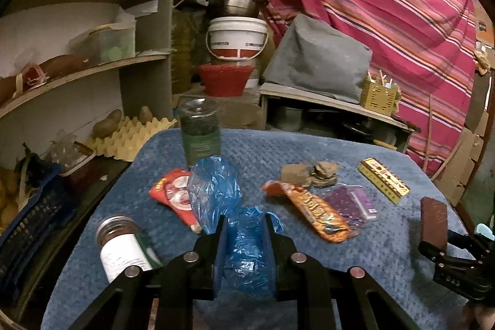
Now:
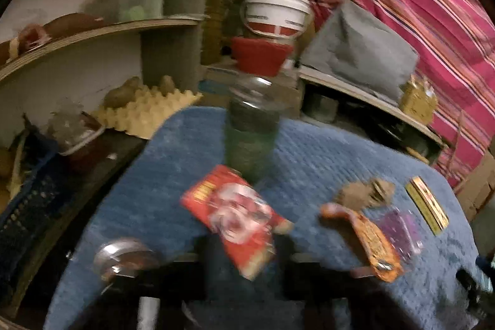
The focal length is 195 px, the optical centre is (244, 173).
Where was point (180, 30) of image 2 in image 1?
[152, 64]
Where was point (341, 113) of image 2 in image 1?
[309, 121]
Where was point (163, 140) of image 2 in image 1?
[144, 156]
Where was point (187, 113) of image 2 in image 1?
[162, 134]
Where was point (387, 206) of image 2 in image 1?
[334, 184]
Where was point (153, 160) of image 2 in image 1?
[138, 171]
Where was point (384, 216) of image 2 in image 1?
[331, 191]
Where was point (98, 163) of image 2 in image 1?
[93, 183]
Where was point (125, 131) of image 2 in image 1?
[113, 156]
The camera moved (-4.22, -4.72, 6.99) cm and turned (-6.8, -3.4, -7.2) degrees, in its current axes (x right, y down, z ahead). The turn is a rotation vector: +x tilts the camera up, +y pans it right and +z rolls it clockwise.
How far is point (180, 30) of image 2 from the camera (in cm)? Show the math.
Match in image 1: (152, 64)
Lens distortion: too large to triangulate
Depth ≈ 48.6 cm
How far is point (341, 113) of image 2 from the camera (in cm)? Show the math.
Match in image 1: (309, 121)
Lens distortion: too large to triangulate
Depth ≈ 78.9 cm
